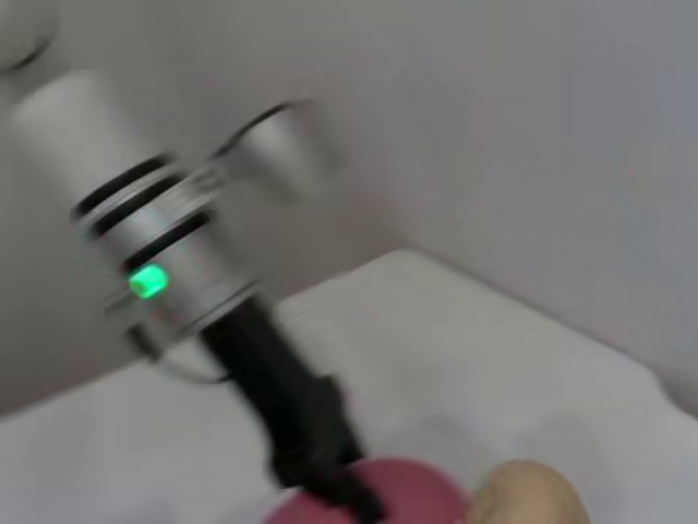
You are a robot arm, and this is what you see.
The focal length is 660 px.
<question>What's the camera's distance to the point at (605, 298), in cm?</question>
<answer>Estimated at 52.2 centimetres.</answer>
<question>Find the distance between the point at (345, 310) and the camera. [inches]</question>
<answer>Depth: 29.2 inches.</answer>
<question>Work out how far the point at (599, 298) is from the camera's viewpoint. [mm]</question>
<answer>I'd estimate 528 millimetres.</answer>
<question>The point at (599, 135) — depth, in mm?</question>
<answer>Roughly 460 millimetres.</answer>
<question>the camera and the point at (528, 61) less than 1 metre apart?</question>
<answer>Yes</answer>
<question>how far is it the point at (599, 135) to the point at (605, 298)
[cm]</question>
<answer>Around 13.4 centimetres, point to point.</answer>
